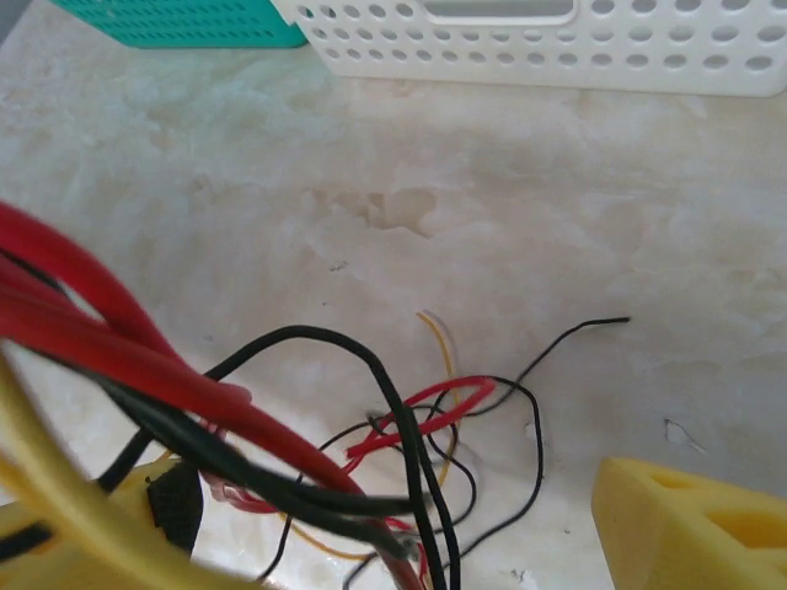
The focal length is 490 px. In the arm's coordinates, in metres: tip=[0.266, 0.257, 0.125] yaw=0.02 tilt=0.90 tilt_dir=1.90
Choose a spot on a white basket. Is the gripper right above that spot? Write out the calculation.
White basket: at (652, 46)
Spot straight below the gripper: (397, 482)
Offset right in the image ≈ 0.084 m
Offset up in the image ≈ 0.169 m
Image right, in the arm's axes = (cos(yaw), sin(yaw)) = (cos(0.02), sin(0.02)) = (1.000, 0.020)
Image up, in the arm's axes = (-sin(yaw), cos(yaw)) = (-0.020, 1.000)
Move = offset right * image right + offset up * image up = 0.084 * (1.000, 0.020) + 0.169 * (-0.020, 1.000) = (0.081, 0.171) m
Target = tip + move = (0.266, 0.257) + (0.081, 0.171) = (0.347, 0.428) m
Distance to move = sqrt(0.081^2 + 0.171^2) = 0.189 m
Lined up (within 0.02 m)? 0.189 >= 0.02, so no
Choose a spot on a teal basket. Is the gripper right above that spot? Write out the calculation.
Teal basket: at (140, 23)
Spot straight below the gripper: (397, 482)
Offset right in the image ≈ -0.220 m
Offset up in the image ≈ 0.311 m
Image right, in the arm's axes = (cos(yaw), sin(yaw)) = (cos(0.02), sin(0.02)) = (1.000, 0.020)
Image up, in the arm's axes = (-sin(yaw), cos(yaw)) = (-0.020, 1.000)
Move = offset right * image right + offset up * image up = -0.220 * (1.000, 0.020) + 0.311 * (-0.020, 1.000) = (-0.226, 0.307) m
Target = tip + move = (0.266, 0.257) + (-0.226, 0.307) = (0.040, 0.564) m
Distance to move = sqrt((-0.226)^2 + 0.307^2) = 0.381 m
Lined up (within 0.02 m)? 0.381 >= 0.02, so no
